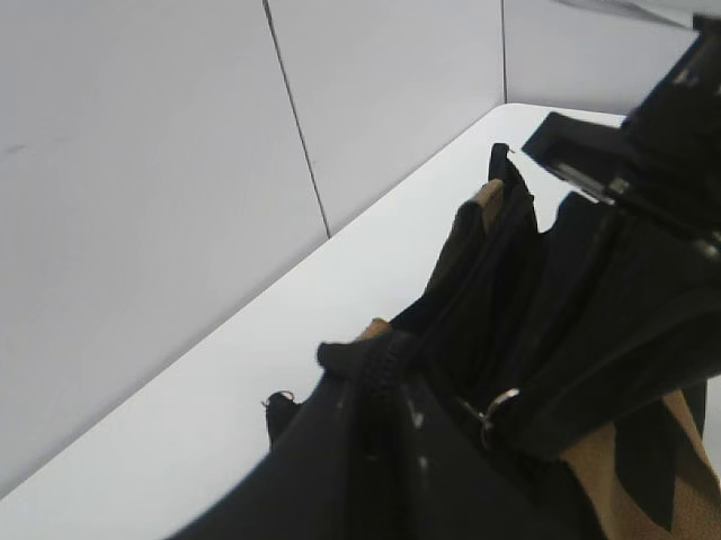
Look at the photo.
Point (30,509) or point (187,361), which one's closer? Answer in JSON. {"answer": "point (30,509)"}
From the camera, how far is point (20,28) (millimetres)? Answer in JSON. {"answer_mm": 347}
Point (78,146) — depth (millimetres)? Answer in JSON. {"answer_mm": 394}
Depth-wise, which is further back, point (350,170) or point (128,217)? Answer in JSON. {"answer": "point (350,170)"}
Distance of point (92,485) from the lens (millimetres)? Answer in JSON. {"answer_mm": 408}
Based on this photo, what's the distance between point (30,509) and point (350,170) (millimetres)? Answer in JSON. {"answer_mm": 414}
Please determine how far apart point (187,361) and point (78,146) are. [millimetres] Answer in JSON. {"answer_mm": 204}
